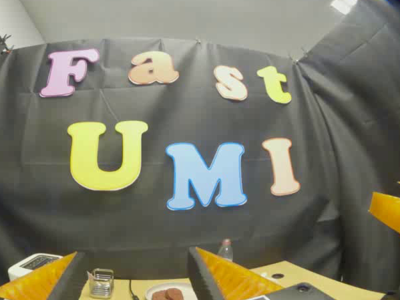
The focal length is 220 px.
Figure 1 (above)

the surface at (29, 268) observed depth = 386 millimetres
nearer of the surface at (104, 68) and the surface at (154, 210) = the surface at (154, 210)
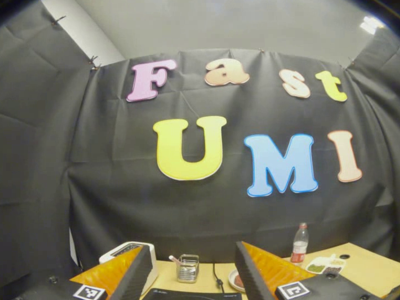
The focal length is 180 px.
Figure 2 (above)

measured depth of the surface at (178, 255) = 707 millimetres
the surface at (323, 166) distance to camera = 764 millimetres
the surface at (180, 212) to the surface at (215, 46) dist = 2386 millimetres
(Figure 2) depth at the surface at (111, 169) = 825 millimetres
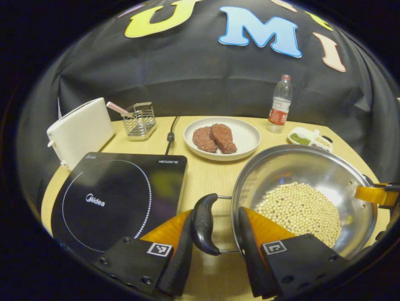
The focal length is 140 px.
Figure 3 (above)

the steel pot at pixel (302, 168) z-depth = 203 millimetres
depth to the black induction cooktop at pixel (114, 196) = 167 millimetres
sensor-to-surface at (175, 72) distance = 428 millimetres
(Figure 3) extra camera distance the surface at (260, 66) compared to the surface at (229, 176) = 111 millimetres
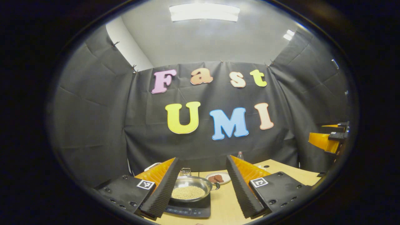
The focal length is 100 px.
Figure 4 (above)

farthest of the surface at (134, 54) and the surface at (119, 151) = the surface at (134, 54)
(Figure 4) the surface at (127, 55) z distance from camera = 1200 millimetres
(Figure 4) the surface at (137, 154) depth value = 868 millimetres
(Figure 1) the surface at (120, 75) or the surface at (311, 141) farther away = the surface at (311, 141)
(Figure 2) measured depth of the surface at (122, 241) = 725 millimetres
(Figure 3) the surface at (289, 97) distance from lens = 326 millimetres
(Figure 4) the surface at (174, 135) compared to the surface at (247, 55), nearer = the surface at (174, 135)
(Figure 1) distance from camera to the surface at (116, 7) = 1714 millimetres
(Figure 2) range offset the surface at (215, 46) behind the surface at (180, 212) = 1300 millimetres
